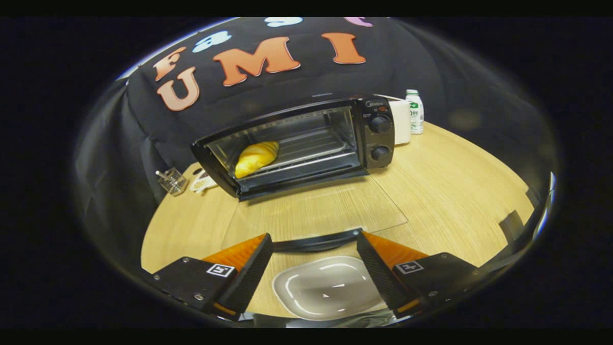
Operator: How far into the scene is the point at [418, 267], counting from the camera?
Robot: The camera is 7 cm from the point at [418, 267].
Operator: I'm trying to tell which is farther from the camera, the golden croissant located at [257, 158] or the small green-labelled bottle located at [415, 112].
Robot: That's the small green-labelled bottle.
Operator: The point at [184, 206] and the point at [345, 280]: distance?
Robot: 50 cm or so.
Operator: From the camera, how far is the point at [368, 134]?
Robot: Roughly 25 cm.
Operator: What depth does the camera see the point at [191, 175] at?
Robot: I'd estimate 64 cm.
